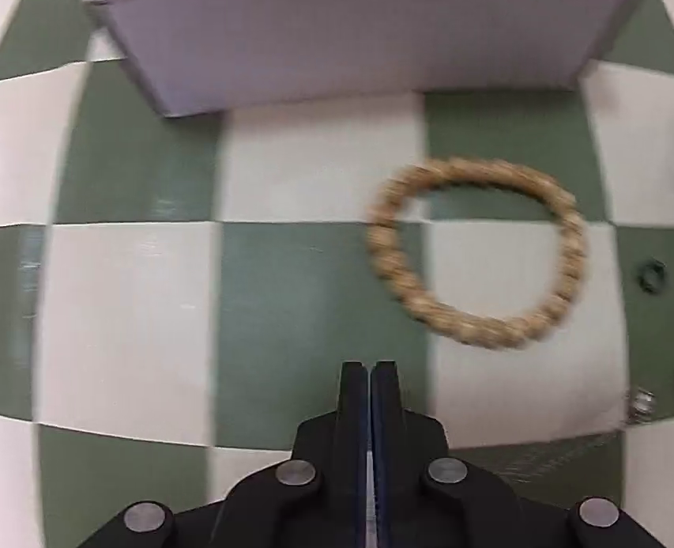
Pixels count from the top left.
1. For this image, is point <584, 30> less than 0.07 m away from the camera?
no
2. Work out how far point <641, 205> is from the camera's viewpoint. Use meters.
about 0.156 m
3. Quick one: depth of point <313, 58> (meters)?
about 0.140 m
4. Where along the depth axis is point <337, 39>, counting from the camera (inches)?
about 5.2 in
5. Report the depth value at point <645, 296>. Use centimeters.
about 14.8 cm
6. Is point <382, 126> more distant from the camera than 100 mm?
yes
